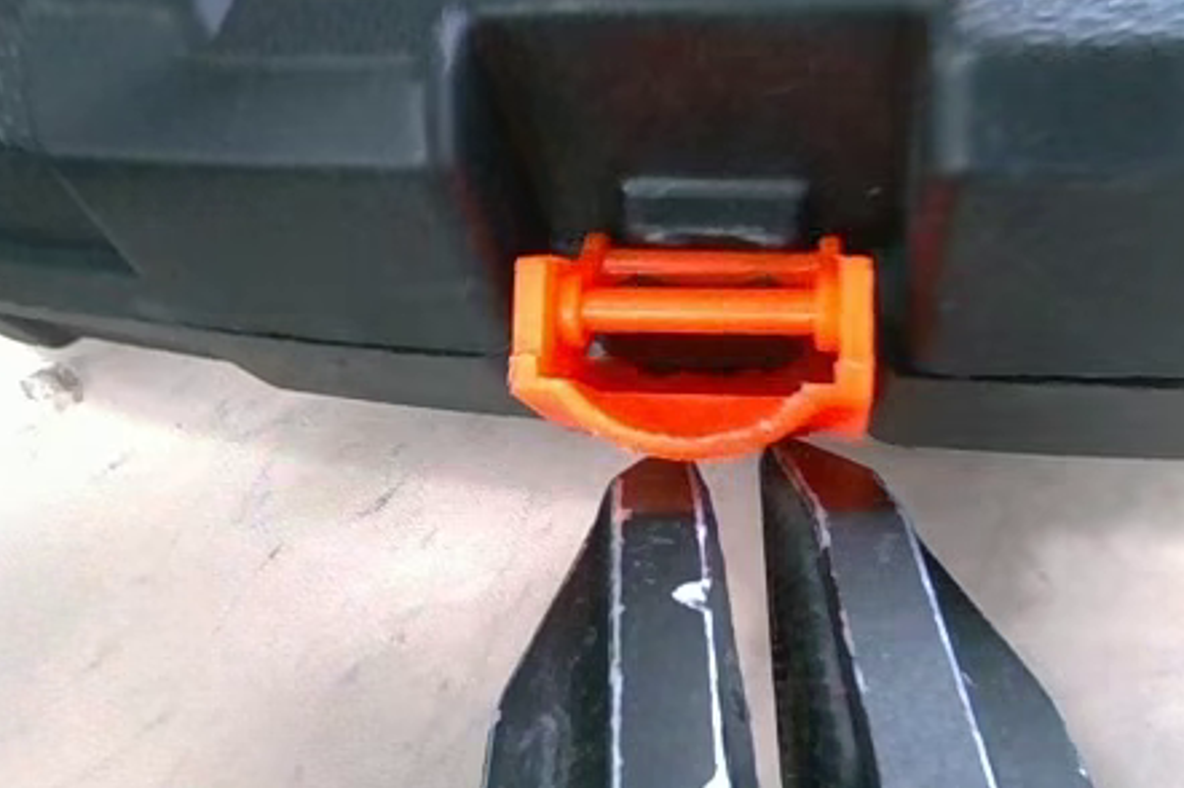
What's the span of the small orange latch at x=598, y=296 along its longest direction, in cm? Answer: 2.6 centimeters
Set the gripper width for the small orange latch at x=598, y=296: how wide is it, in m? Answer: 0.016 meters
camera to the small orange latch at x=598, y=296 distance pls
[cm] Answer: 8.0 centimeters
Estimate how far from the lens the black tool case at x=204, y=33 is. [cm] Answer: 8.0 centimeters
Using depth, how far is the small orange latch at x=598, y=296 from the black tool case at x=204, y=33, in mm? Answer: 36 millimeters
